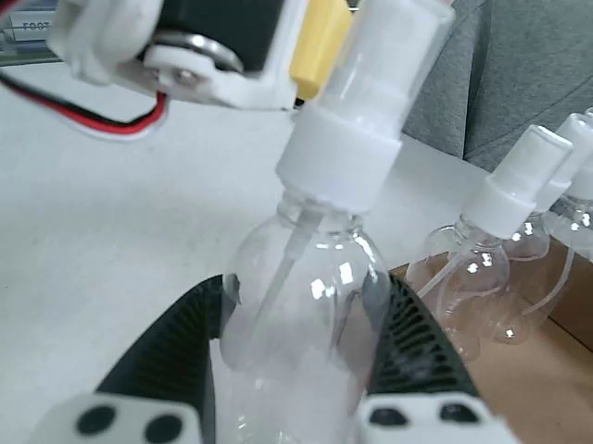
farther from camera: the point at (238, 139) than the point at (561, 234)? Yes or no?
yes
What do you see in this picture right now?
A clear spray bottle with a white cap is held between two black gripper fingers above a white surface, with more bottles like it in a brown box on the right.
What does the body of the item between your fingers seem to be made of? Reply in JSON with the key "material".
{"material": "clear plastic"}
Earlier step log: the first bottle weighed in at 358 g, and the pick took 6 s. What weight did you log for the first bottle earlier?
The first bottle's logged weight was 358 g.
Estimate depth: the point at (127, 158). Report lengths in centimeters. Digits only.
37.9
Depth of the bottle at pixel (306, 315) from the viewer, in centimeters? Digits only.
10.7
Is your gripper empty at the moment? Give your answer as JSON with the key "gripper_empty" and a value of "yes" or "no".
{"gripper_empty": "no"}
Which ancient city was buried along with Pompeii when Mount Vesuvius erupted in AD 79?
Herculaneum was also buried by the eruption of Mount Vesuvius in AD 79.
